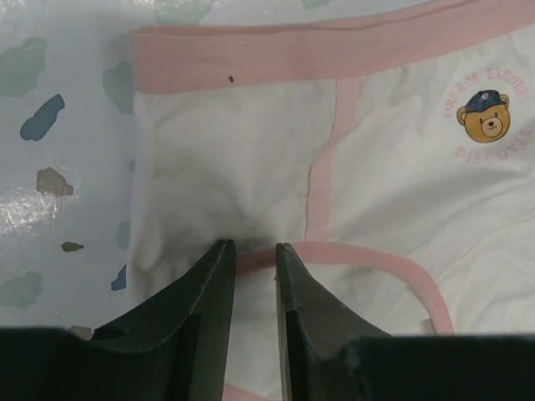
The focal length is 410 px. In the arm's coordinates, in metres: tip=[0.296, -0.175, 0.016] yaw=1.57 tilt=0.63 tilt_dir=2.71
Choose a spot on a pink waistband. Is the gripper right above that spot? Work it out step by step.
Pink waistband: at (177, 59)
Going straight down, the gripper lands at: (246, 238)
Offset right in the picture ~ -0.023 m
Offset up in the picture ~ 0.065 m
Picture right, in the arm's axes = (cos(yaw), sin(yaw)) = (cos(1.57), sin(1.57)) = (0.001, 1.000)
Picture up, in the arm's axes = (-sin(yaw), cos(yaw)) = (-1.000, 0.001)
Move = offset right * picture right + offset up * picture up = -0.023 * (0.001, 1.000) + 0.065 * (-1.000, 0.001) = (-0.065, -0.023) m
New position = tip + move = (0.296, -0.175) + (-0.065, -0.023) = (0.231, -0.198) m
Length of the move = sqrt((-0.065)**2 + (-0.023)**2) = 0.069 m
Lined up (within 0.02 m)? 0.069 >= 0.02, so no
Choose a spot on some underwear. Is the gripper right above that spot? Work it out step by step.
Underwear: at (422, 146)
Going straight down, the gripper lands at: (246, 238)
Offset right in the picture ~ 0.074 m
Offset up in the picture ~ 0.032 m
Picture right, in the arm's axes = (cos(yaw), sin(yaw)) = (cos(1.57), sin(1.57)) = (0.001, 1.000)
Picture up, in the arm's axes = (-sin(yaw), cos(yaw)) = (-1.000, 0.001)
Move = offset right * picture right + offset up * picture up = 0.074 * (0.001, 1.000) + 0.032 * (-1.000, 0.001) = (-0.032, 0.074) m
New position = tip + move = (0.296, -0.175) + (-0.032, 0.074) = (0.264, -0.101) m
Length of the move = sqrt((-0.032)**2 + 0.074**2) = 0.081 m
Lined up (within 0.02 m)? 0.081 >= 0.02, so no
